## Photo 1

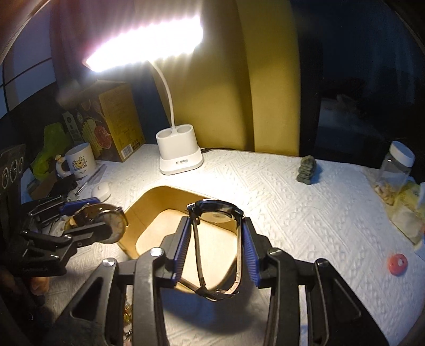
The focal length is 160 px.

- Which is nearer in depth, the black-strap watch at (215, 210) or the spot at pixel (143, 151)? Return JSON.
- {"result": "black-strap watch at (215, 210)"}
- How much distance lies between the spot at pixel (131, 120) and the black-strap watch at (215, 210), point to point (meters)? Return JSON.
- {"result_m": 0.445}
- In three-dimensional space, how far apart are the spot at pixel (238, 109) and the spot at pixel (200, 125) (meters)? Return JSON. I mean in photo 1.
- {"result_m": 0.102}
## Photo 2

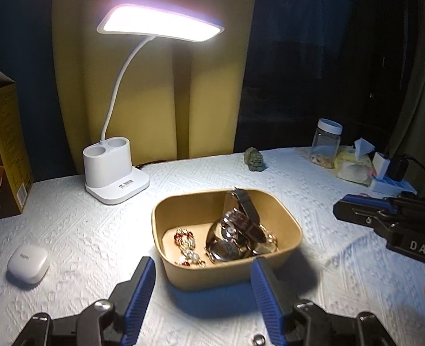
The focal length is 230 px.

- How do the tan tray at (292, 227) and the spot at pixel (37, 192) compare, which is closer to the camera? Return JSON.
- {"result": "tan tray at (292, 227)"}
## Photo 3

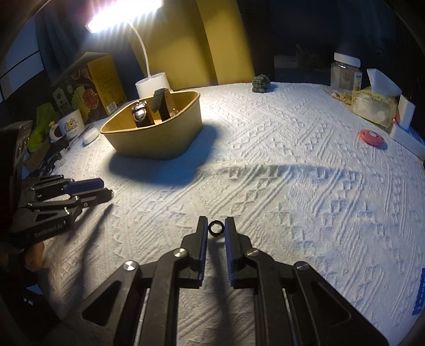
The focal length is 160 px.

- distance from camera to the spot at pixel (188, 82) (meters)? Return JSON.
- {"result_m": 0.424}
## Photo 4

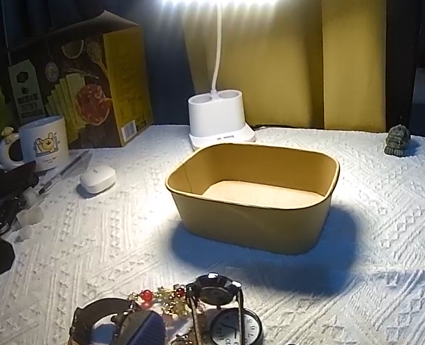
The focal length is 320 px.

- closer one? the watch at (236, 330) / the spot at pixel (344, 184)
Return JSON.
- {"result": "watch at (236, 330)"}
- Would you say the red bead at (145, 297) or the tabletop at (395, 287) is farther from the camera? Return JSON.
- {"result": "red bead"}
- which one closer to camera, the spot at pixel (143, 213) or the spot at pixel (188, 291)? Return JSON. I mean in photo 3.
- {"result": "spot at pixel (188, 291)"}
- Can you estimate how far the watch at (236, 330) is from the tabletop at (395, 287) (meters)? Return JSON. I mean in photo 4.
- {"result_m": 0.135}
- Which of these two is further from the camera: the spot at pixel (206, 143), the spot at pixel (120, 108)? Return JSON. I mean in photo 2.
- {"result": "spot at pixel (206, 143)"}
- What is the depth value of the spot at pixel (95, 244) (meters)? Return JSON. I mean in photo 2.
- {"result_m": 0.256}
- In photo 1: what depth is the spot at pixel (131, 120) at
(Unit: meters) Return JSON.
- {"result_m": 0.424}
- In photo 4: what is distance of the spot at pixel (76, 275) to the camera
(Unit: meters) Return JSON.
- {"result_m": 0.301}
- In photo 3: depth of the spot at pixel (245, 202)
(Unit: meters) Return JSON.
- {"result_m": 0.144}
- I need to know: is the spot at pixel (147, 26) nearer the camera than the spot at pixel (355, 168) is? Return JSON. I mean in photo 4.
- {"result": false}
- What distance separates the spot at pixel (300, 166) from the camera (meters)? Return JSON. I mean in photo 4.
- {"result_m": 0.346}
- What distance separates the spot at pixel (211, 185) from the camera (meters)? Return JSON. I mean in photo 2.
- {"result_m": 0.415}
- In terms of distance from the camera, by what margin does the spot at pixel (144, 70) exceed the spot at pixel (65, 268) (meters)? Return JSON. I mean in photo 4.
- {"result_m": 0.315}
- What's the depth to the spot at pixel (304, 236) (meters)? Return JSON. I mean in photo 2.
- {"result_m": 0.312}
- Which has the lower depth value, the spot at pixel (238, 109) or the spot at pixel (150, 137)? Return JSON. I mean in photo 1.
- {"result": "spot at pixel (238, 109)"}
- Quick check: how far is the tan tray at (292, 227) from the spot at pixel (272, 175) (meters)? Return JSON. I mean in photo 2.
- {"result_m": 0.220}
